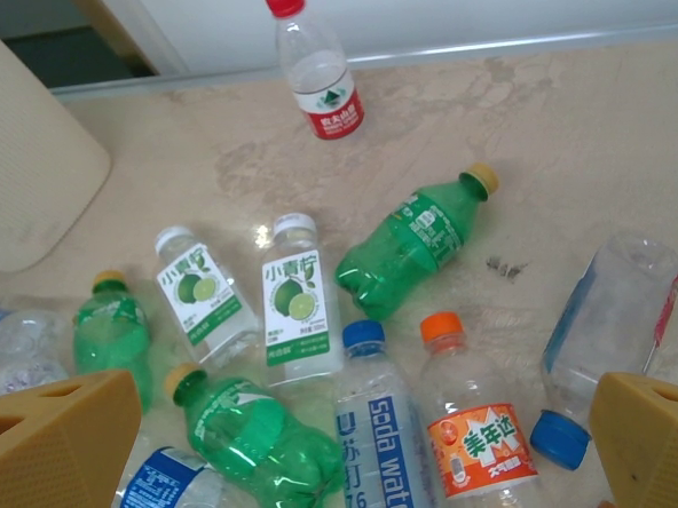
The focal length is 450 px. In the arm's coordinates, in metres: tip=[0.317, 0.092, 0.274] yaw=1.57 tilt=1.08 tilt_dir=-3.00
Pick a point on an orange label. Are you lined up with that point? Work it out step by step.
Orange label: at (478, 445)
Going straight down, the gripper lands at: (458, 484)
Offset right in the picture: about 0.014 m
Offset up in the picture: about 0.019 m
Picture right, in the arm's axes = (cos(yaw), sin(yaw)) = (cos(1.57), sin(1.57)) = (0.001, 1.000)
Picture up, in the arm's axes = (-sin(yaw), cos(yaw)) = (-1.000, 0.001)
Move = offset right * picture right + offset up * picture up = 0.014 * (0.001, 1.000) + 0.019 * (-1.000, 0.001) = (-0.019, 0.014) m
Goal = tip + move = (0.317, 0.092) + (-0.019, 0.014) = (0.298, 0.106) m
Length of the move = sqrt((-0.019)^2 + 0.014^2) = 0.024 m
Lined up (within 0.02 m)? 0.024 >= 0.02, so no
